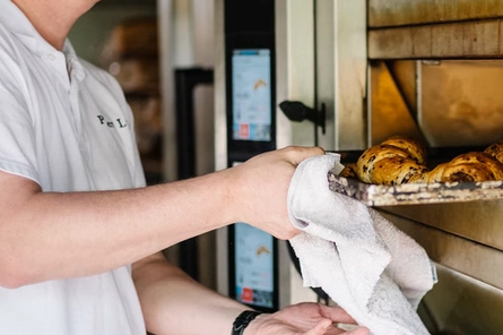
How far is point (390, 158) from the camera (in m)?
1.623
